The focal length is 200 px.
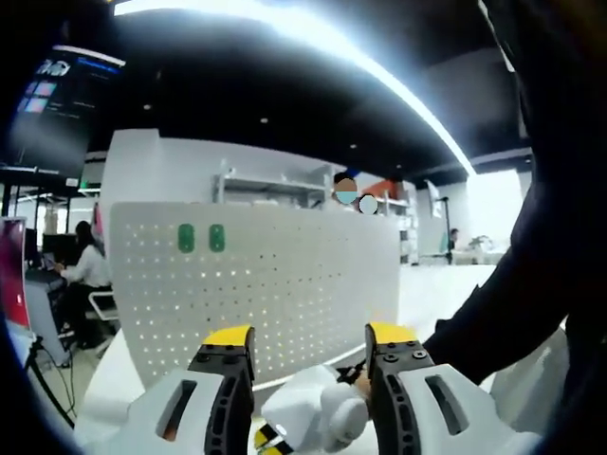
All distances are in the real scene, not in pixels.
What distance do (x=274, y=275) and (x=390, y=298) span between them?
39.3cm

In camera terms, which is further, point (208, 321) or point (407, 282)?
point (407, 282)

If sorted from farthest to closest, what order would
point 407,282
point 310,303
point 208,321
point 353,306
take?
point 407,282, point 353,306, point 310,303, point 208,321

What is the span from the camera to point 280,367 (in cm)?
35.0

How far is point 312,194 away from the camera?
10.423ft

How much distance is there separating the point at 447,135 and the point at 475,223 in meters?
2.819

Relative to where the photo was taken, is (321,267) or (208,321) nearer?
(208,321)

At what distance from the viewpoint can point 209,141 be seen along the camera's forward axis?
8.282 feet

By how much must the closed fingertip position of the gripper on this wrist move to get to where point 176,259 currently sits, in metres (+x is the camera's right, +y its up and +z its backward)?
(-0.201, 0.008, -0.141)

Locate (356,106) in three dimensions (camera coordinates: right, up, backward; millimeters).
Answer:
(663, 1704, -2303)

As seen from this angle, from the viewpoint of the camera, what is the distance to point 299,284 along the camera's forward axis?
38.6 cm

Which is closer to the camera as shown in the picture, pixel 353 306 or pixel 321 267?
pixel 321 267

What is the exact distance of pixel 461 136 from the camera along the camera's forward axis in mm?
2661

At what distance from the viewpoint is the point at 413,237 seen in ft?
14.322

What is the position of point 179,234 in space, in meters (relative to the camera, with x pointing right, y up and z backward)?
(-0.199, -0.004, -0.270)

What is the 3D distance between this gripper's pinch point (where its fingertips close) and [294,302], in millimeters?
270

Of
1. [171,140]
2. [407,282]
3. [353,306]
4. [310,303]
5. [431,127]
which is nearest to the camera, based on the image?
[310,303]

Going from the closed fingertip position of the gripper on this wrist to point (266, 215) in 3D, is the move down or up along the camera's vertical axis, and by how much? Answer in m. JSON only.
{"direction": "up", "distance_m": 0.080}

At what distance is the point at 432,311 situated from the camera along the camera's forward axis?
654 millimetres

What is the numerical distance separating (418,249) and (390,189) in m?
1.722

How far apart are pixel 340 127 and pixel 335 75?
1.016 meters

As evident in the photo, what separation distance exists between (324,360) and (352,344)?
0.308 feet

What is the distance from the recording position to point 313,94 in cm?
205.5

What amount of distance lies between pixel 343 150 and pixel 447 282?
290.8 centimetres

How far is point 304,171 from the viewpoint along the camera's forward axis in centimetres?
342.4

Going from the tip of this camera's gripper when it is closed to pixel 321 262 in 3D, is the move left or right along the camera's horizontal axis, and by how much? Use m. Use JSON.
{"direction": "right", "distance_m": 0.033}

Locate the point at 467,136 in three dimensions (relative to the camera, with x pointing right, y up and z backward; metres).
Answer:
(3.014, 1.810, -2.575)
